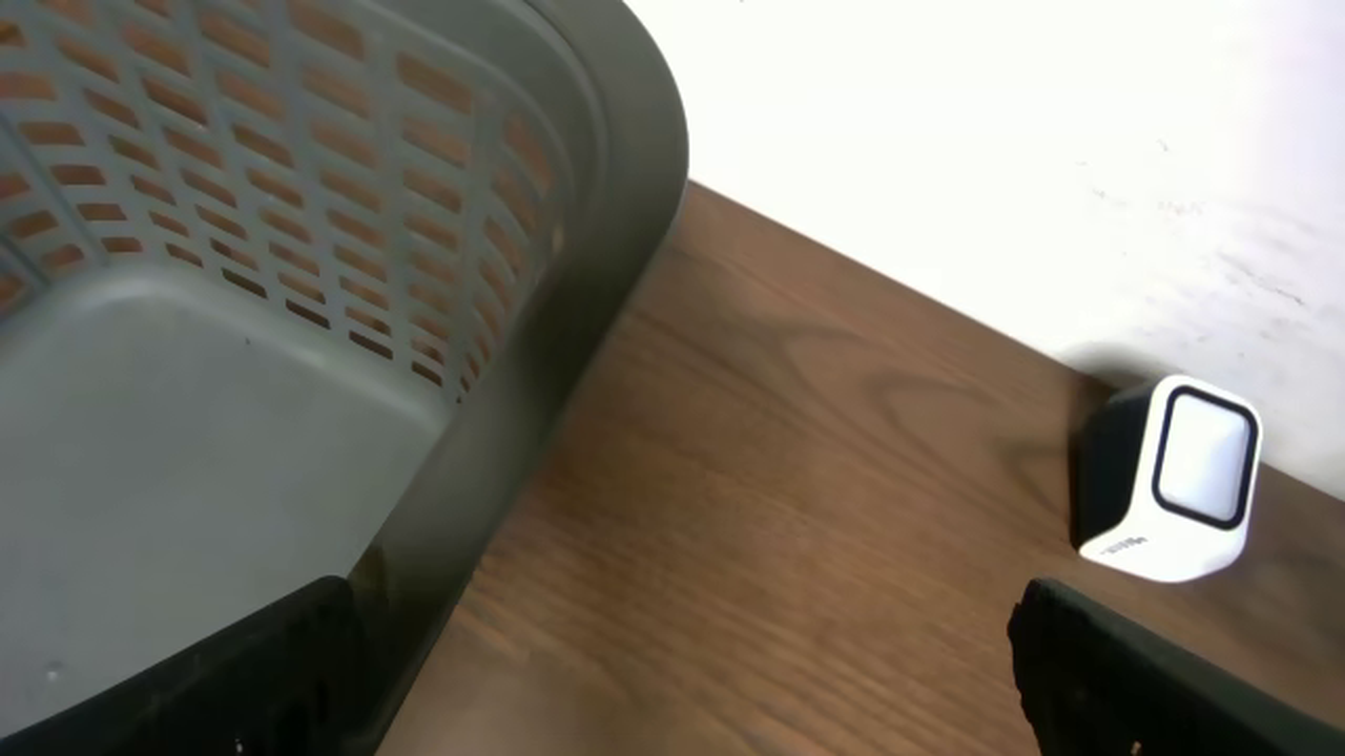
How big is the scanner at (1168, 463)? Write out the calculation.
Actual size: about 14.3 cm
Opposite edges: (1164, 581), (1171, 377)
Apparent size = sqrt((1171 - 1164)^2 + (581 - 377)^2) = 204 px
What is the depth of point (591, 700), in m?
0.360
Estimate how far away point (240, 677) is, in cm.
7.4
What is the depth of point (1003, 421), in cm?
50.7
